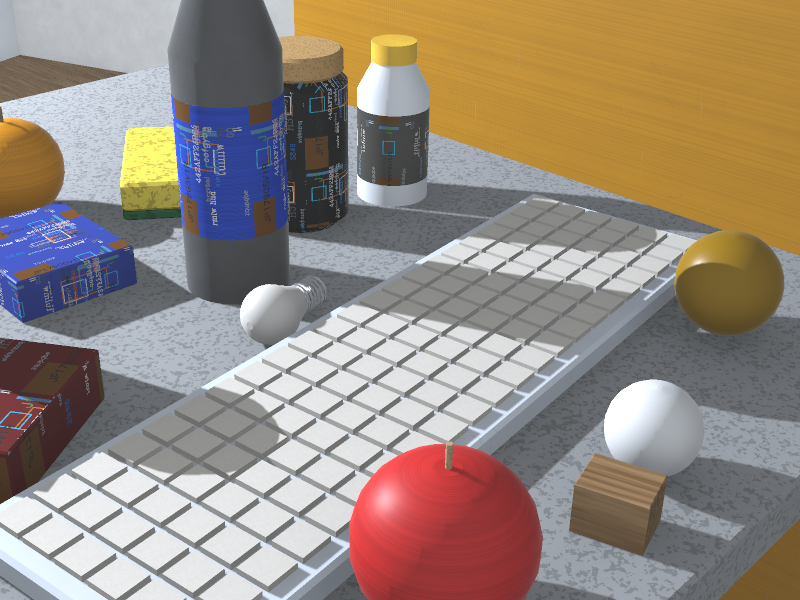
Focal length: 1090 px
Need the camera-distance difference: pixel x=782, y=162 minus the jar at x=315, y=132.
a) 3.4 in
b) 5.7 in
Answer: b
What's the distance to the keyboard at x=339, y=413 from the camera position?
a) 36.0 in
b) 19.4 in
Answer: b
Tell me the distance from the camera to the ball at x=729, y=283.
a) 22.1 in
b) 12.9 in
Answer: a
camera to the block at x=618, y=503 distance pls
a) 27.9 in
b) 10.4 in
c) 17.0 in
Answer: c
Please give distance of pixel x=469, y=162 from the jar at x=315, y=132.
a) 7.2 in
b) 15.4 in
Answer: a
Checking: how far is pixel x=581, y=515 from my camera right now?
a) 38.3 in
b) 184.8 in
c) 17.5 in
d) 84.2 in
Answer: c
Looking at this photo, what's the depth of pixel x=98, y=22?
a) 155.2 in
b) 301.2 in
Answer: a
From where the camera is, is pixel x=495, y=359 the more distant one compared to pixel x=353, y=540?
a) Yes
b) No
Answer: a
